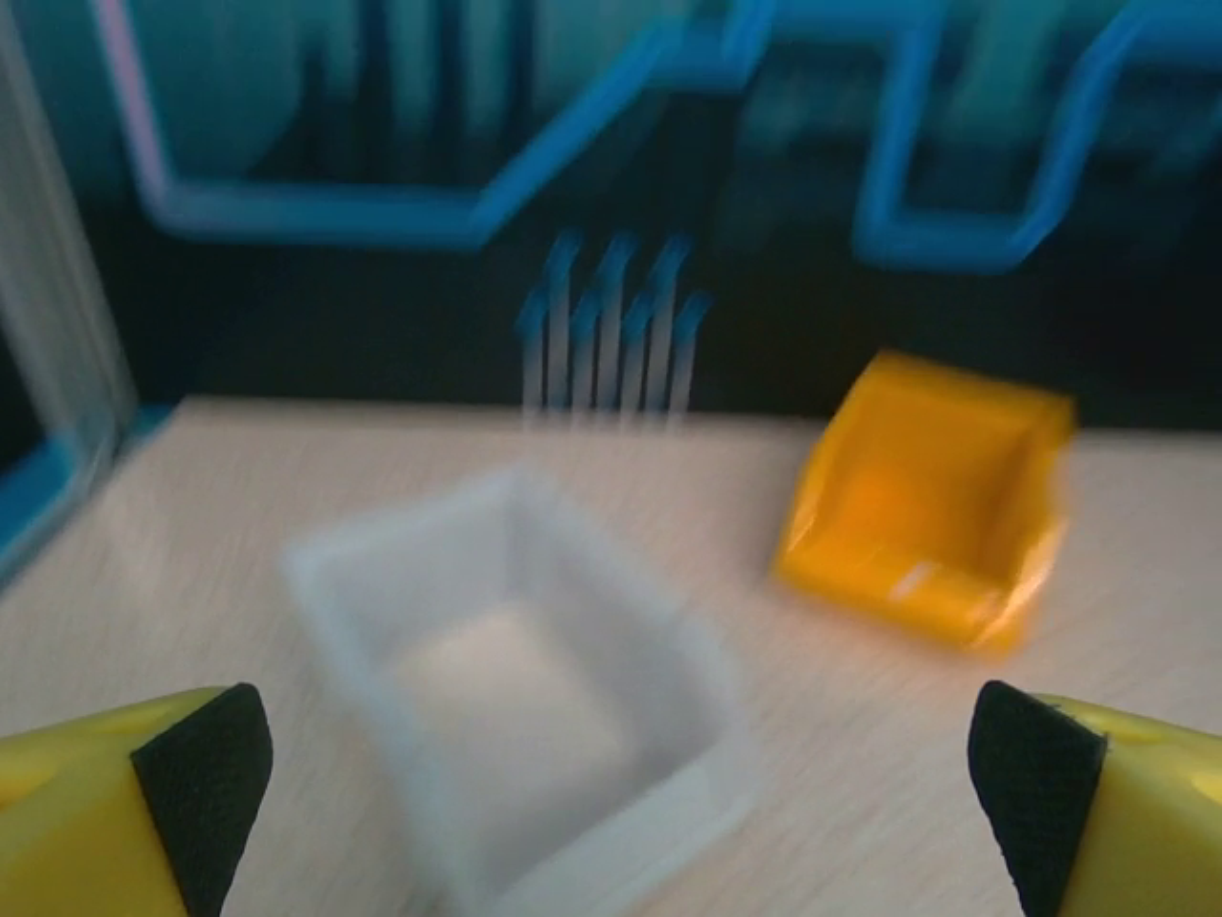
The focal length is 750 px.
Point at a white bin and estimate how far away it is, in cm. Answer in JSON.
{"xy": [554, 717], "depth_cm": 33.4}
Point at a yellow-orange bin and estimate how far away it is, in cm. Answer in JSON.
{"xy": [927, 524], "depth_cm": 47.4}
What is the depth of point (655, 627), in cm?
29.2
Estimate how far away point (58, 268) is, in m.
0.481
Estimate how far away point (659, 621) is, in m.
0.290
